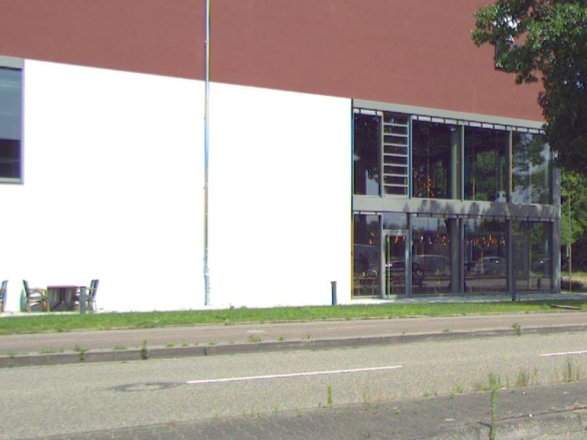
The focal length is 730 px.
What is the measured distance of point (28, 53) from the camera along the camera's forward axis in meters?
23.7

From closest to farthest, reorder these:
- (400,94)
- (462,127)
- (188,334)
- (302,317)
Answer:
(188,334)
(302,317)
(400,94)
(462,127)

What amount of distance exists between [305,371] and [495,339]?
201 inches

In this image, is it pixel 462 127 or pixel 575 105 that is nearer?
pixel 575 105

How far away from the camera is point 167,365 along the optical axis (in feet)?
36.2

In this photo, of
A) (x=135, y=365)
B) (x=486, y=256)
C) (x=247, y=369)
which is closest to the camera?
(x=247, y=369)

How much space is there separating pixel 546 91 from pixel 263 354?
49.9 feet

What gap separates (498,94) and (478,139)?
3.62 meters

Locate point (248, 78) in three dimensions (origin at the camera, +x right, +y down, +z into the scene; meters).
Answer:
(-1.44, -4.67, 26.06)

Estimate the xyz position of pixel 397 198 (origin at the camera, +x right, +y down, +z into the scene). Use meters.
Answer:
(4.02, -0.80, 27.81)

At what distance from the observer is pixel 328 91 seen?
2711 centimetres

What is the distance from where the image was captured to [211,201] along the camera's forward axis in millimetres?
25463

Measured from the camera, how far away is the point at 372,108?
2763 cm

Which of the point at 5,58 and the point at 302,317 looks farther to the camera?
the point at 5,58

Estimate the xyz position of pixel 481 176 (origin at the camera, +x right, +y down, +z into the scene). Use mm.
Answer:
(8982, -1990, 34084)

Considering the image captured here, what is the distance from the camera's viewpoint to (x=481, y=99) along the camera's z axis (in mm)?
29585

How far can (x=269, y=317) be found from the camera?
1706 cm

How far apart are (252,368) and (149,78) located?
1676 cm

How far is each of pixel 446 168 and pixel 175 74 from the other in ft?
45.9

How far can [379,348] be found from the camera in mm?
12576

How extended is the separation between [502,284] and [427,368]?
21373 millimetres

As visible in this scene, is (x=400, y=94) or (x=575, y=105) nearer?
(x=575, y=105)

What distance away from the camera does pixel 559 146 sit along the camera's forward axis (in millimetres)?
24208
